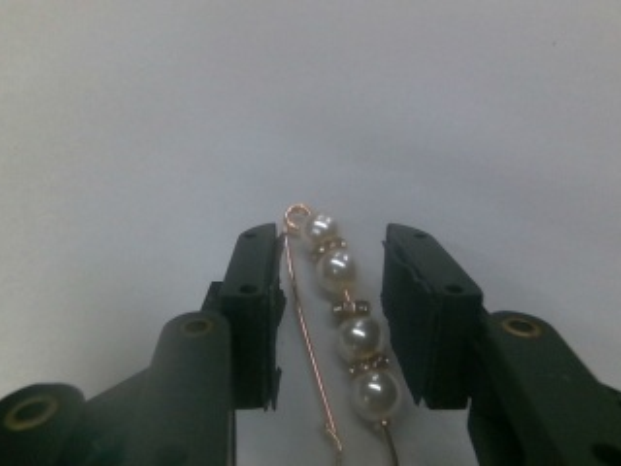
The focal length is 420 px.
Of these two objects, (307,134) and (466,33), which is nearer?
(307,134)

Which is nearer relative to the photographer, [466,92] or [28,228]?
[28,228]

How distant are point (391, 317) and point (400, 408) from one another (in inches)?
0.93

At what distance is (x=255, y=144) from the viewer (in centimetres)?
14.1

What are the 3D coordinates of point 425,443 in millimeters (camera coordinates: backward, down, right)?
(-97, 48, 26)

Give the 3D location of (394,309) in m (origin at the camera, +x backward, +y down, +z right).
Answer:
(-0.089, 0.016, 0.018)

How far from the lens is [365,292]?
4.52 inches

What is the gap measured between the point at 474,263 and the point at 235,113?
93 mm

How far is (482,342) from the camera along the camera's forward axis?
0.07 m

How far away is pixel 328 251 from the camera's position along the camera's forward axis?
118 millimetres

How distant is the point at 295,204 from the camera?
0.13 metres

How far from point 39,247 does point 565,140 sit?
0.17m

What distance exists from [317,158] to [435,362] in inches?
3.23

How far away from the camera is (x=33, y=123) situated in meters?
0.15

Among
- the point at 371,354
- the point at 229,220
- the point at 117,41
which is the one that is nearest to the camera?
the point at 371,354

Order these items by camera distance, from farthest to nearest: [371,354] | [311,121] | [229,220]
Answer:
[311,121]
[229,220]
[371,354]

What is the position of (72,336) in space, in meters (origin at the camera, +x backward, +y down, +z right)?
(-0.108, 0.027, -0.062)

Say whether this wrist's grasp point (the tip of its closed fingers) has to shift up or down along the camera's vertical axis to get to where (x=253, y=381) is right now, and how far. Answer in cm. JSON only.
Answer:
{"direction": "down", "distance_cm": 2.0}

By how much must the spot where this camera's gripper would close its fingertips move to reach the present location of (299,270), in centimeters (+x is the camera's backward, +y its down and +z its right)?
(-0.5, 0.4, -0.7)

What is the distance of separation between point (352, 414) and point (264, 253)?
45 mm

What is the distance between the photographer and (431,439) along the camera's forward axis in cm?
9.7

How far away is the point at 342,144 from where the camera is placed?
0.14 metres

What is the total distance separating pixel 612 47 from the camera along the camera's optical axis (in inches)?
6.53

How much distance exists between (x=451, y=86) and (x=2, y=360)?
6.45 inches

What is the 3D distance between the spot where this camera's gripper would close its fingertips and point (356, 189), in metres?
0.03

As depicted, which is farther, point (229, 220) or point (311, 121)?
point (311, 121)

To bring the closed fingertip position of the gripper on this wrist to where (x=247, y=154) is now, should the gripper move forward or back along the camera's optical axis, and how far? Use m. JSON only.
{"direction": "forward", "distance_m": 0.026}
